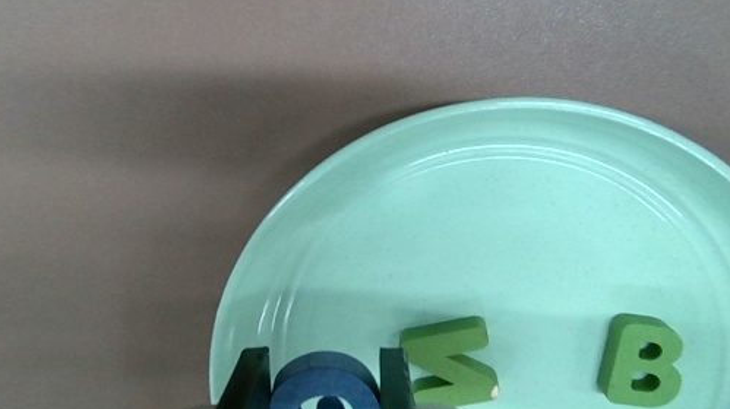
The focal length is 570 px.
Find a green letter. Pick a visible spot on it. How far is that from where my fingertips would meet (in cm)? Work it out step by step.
Where the fingertips would meet: at (323, 379), depth: about 16.4 cm
Green letter: at (638, 374), depth: about 19.9 cm
Ahead = object depth - fingertip depth = 19.9 - 16.4 = 3.5 cm
Right of the fingertips: about 10.9 cm
Down from the fingertips: about 1.2 cm
Straight-line distance = sqrt(ahead^2 + right^2 + down^2) = sqrt(3.5^2 + 10.9^2 + 1.2^2) = 11.5 cm
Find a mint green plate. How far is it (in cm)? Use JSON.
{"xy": [543, 218], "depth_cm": 19.2}
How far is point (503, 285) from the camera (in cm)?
19.9
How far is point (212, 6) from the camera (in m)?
0.190
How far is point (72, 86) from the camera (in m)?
0.200
